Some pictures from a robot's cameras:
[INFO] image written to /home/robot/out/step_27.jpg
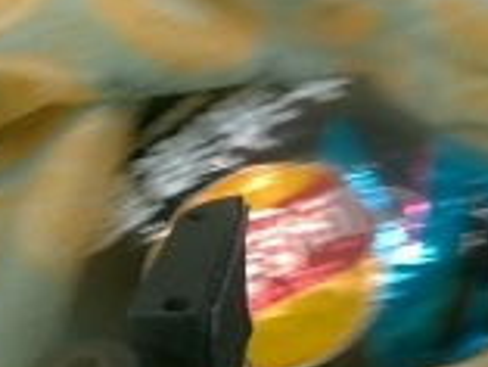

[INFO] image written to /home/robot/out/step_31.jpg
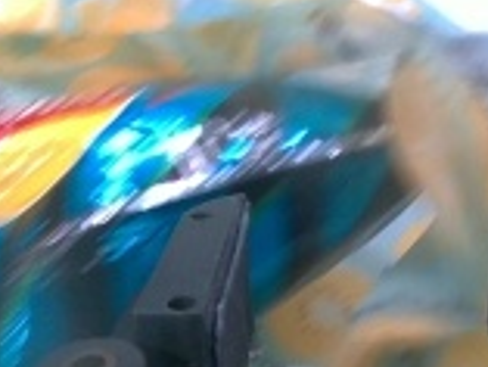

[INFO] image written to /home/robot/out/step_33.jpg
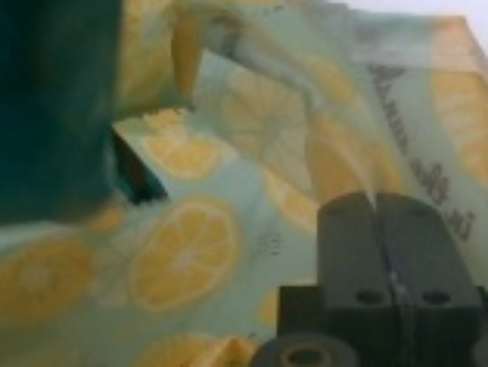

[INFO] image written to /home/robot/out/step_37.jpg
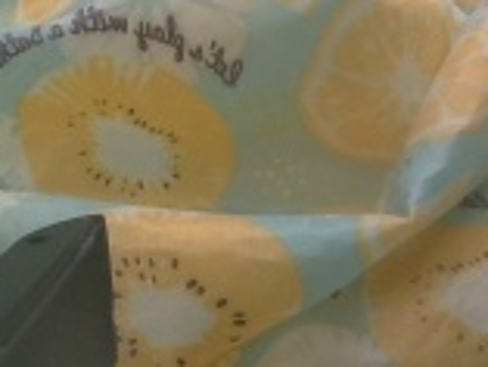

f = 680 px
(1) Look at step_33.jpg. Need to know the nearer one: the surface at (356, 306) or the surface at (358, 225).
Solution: surface at (356, 306)
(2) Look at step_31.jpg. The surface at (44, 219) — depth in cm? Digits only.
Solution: 14.2
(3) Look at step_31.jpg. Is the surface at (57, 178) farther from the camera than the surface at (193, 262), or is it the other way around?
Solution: surface at (57, 178)
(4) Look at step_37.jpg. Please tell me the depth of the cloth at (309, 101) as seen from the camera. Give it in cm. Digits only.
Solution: 13.9
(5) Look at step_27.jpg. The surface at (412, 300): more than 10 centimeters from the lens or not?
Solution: yes
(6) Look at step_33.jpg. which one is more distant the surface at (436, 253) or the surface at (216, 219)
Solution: surface at (216, 219)
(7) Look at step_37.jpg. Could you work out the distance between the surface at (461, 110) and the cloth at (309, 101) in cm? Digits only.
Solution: 3.1
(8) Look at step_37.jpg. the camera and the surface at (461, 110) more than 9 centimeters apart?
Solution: yes
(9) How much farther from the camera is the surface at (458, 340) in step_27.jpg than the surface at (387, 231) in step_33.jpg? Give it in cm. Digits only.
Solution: 6.3
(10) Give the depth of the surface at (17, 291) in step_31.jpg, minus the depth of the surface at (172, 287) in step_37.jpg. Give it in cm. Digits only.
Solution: 2.1
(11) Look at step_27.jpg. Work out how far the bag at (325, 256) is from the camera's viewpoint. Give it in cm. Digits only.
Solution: 17.2
